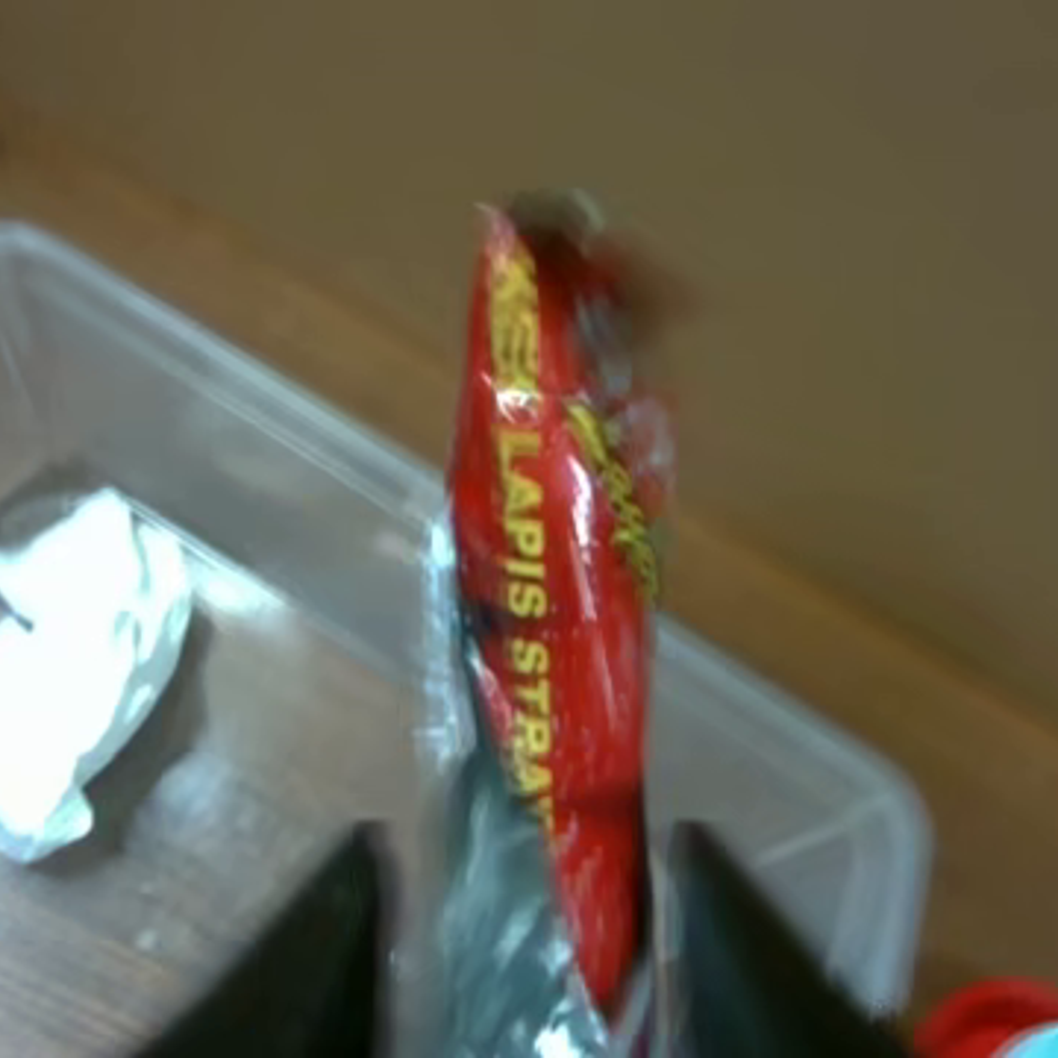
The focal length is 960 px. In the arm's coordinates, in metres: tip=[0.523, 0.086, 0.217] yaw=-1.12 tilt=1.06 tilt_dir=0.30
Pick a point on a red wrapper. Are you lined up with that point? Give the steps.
Red wrapper: pixel (553, 483)
Spot straight below the gripper: (529, 870)
Offset right in the image ~ -0.006 m (as if seen from straight overhead; perspective puts the point's pixel right of the landing spot)
Offset up in the image ~ 0.024 m
Image right, in the arm's axes = (cos(yaw), sin(yaw)) = (cos(-1.12), sin(-1.12)) = (0.436, -0.900)
Image up, in the arm's axes = (-sin(yaw), cos(yaw)) = (0.900, 0.436)
Move = offset right * image right + offset up * image up = -0.006 * (0.436, -0.900) + 0.024 * (0.900, 0.436) = (0.019, 0.016) m
Target = tip + move = (0.523, 0.086) + (0.019, 0.016) = (0.542, 0.102) m
Length of the move = sqrt(0.019**2 + 0.016**2) = 0.025 m
Lined up (within 0.02 m)? 0.025 >= 0.02, so no
